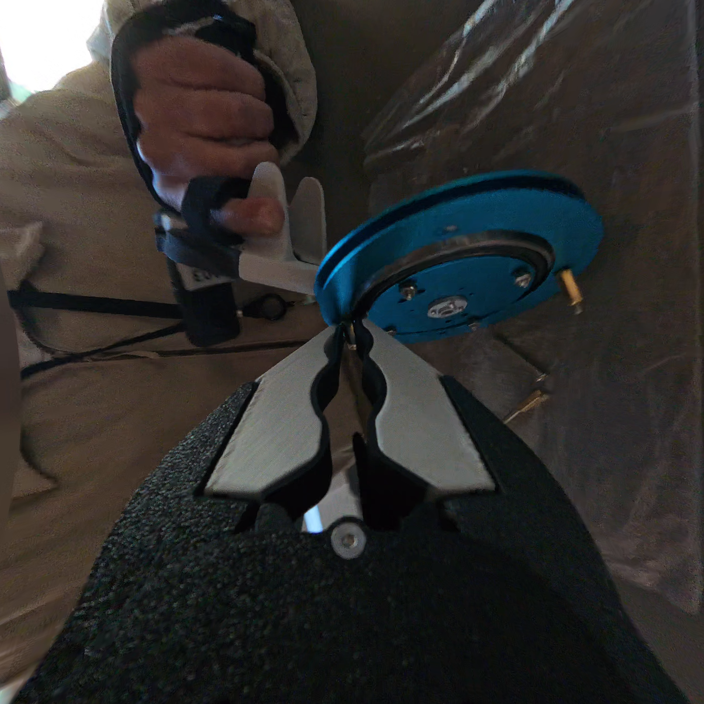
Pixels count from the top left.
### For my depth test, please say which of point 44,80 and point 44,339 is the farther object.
point 44,80

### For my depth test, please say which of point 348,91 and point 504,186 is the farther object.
point 348,91

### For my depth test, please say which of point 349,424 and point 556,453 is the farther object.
point 349,424

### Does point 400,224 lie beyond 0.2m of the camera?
no

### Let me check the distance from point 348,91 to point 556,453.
about 0.311m

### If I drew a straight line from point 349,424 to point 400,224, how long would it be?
about 0.265m

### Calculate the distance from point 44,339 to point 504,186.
about 0.351m

